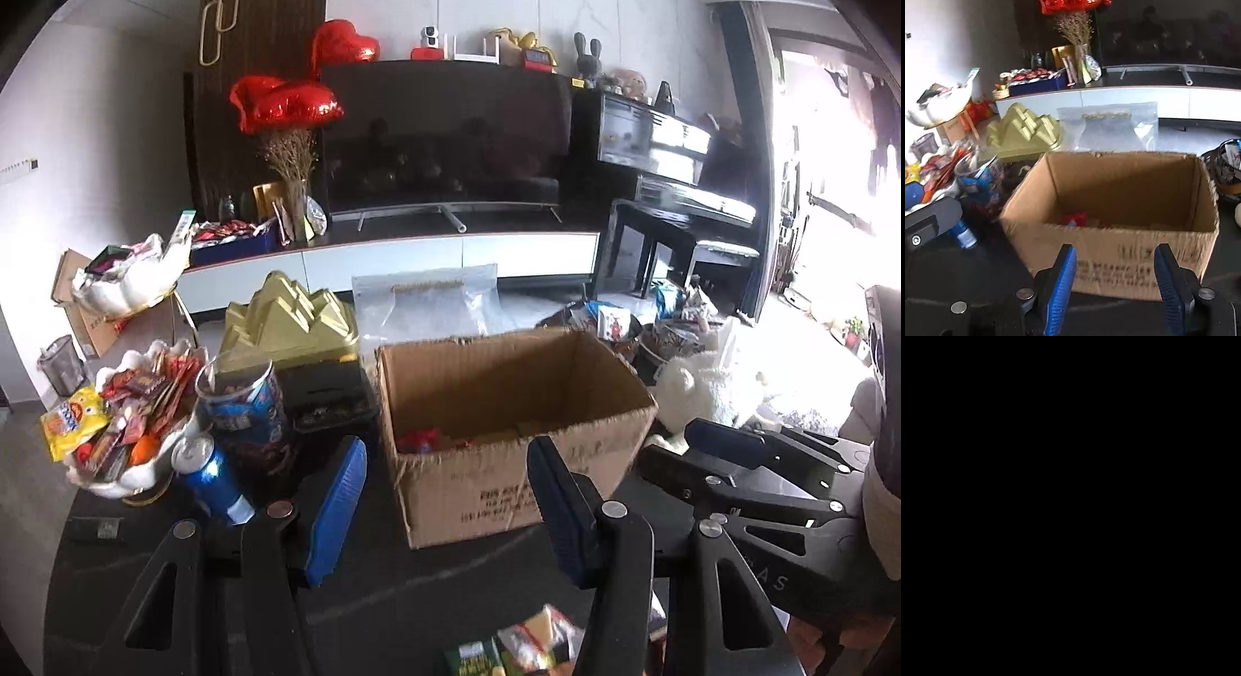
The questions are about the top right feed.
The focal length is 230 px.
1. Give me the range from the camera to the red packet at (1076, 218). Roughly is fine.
The red packet at (1076, 218) sits about 38 centimetres away.
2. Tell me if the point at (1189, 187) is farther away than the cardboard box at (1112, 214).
No
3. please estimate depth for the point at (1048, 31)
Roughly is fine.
Looks like 149 centimetres.
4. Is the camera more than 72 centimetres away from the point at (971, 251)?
No
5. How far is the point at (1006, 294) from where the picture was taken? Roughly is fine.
That's 33 centimetres.
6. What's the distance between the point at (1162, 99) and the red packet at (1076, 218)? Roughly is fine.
Best guess: 108 centimetres.
